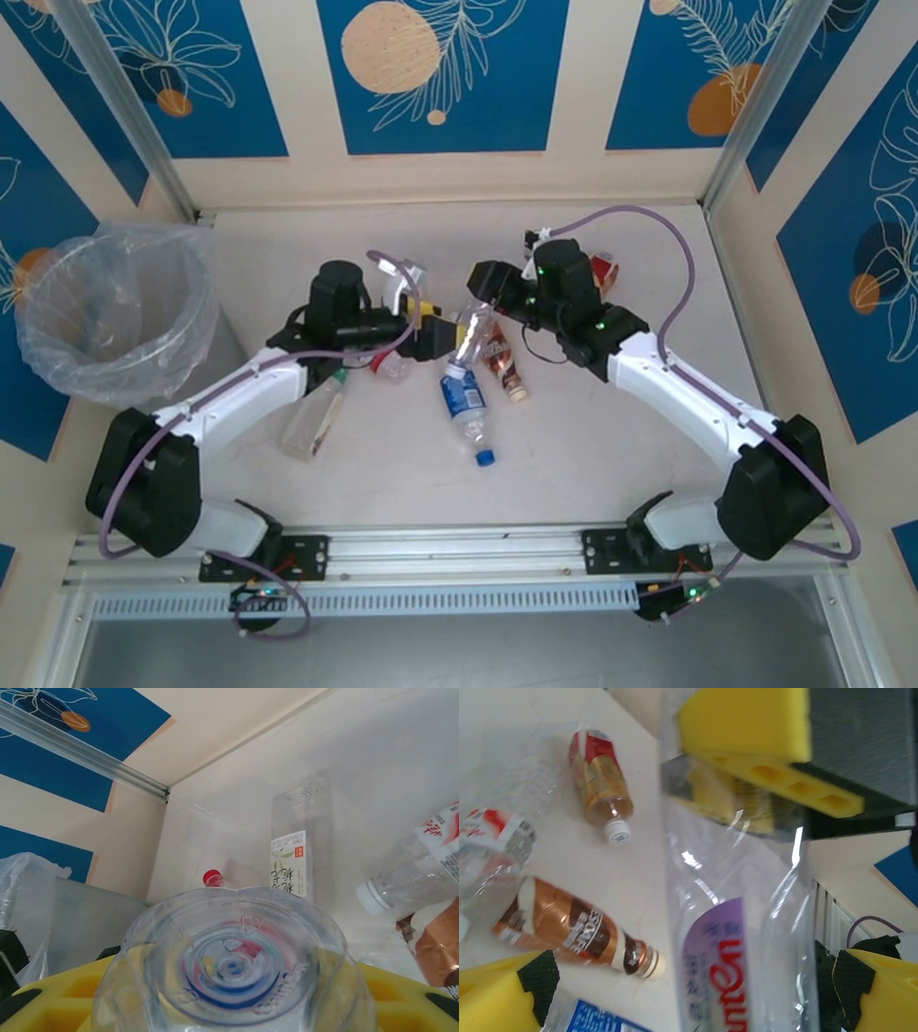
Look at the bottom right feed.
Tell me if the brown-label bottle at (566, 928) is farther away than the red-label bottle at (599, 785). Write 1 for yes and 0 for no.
0
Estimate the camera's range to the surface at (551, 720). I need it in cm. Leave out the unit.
48
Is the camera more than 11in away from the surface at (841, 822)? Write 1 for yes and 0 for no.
0
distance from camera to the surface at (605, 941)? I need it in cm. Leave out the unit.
26
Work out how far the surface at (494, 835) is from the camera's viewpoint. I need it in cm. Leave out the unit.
24
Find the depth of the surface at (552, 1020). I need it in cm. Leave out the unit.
21
